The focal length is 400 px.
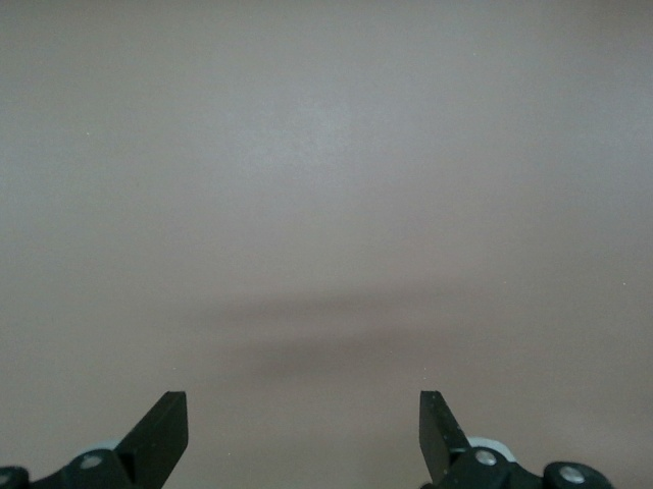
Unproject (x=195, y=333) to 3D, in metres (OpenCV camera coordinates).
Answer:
(-0.206, 0.130, 0.604)

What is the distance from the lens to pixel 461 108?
573 millimetres

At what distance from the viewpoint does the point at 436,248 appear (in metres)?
0.598

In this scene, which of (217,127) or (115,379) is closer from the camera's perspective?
(217,127)

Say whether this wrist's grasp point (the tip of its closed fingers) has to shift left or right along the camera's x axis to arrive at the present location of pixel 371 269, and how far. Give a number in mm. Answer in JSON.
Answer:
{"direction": "right", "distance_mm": 74}

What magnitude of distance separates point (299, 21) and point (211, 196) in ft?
0.906

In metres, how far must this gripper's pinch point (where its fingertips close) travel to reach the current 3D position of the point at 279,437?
0.528

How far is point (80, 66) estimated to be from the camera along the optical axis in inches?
21.69

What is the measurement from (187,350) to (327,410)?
0.237 meters

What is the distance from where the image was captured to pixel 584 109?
1.895 ft

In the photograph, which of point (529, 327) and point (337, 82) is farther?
point (529, 327)

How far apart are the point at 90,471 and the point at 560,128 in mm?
669

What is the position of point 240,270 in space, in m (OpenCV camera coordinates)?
(-0.134, 0.032, 0.594)

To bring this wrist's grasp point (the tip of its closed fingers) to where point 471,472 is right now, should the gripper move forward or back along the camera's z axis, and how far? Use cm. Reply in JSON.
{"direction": "back", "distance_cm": 6.6}

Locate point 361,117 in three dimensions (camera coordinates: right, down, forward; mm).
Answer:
(46, -190, 571)

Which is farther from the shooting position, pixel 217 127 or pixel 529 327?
pixel 529 327

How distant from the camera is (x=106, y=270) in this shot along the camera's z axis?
58.8cm

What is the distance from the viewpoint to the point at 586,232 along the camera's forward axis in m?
0.601

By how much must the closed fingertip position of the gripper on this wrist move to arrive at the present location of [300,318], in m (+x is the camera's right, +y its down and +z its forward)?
(-0.034, 0.044, 0.442)

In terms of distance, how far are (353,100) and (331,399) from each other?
18.01 inches

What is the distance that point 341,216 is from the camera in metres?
0.588

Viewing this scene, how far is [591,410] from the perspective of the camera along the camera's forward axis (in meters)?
0.637

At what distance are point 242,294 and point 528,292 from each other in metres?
0.440

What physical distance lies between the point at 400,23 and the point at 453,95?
4.93 inches

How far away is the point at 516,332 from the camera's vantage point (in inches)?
24.33
